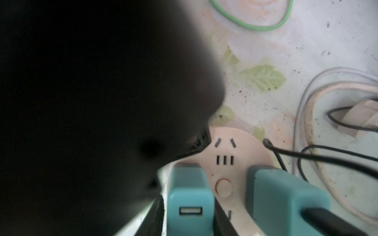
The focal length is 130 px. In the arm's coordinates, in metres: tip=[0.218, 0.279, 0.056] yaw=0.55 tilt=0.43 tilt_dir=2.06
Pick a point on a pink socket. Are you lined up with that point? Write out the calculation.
Pink socket: pixel (225, 149)
Spot straight below the gripper: (183, 200)
Gap right in the picture: about 0.037 m
Gap up in the picture: about 0.029 m
Picture right, in the arm's axes = (cos(yaw), sin(yaw)) = (cos(0.55), sin(0.55)) = (0.853, 0.523)
Picture up, in the arm's axes = (-sin(yaw), cos(yaw)) = (-0.523, 0.853)
Move = gap right * picture right + gap up * picture up = 0.037 * (0.853, 0.523) + 0.029 * (-0.523, 0.853) = (0.016, 0.044) m
Goal = tip + move = (0.218, 0.279) + (0.016, 0.044) = (0.234, 0.323) m
Length of the move = sqrt(0.016^2 + 0.044^2) = 0.047 m
Lined up (within 0.02 m)? 0.047 >= 0.02, so no
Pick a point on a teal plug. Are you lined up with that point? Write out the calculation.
Teal plug: pixel (190, 182)
Spot straight below the gripper: (183, 200)
Gap right in the picture: about 0.003 m
Gap up in the picture: about 0.019 m
Picture right, in the arm's axes = (cos(yaw), sin(yaw)) = (cos(0.55), sin(0.55)) = (0.853, 0.523)
Picture up, in the arm's axes = (-sin(yaw), cos(yaw)) = (-0.523, 0.853)
Move = gap right * picture right + gap up * picture up = 0.003 * (0.853, 0.523) + 0.019 * (-0.523, 0.853) = (-0.007, 0.018) m
Goal = tip + move = (0.218, 0.279) + (-0.007, 0.018) = (0.211, 0.297) m
Length of the move = sqrt((-0.007)^2 + 0.018^2) = 0.019 m
Lined up (within 0.02 m)? 0.019 < 0.02, so yes
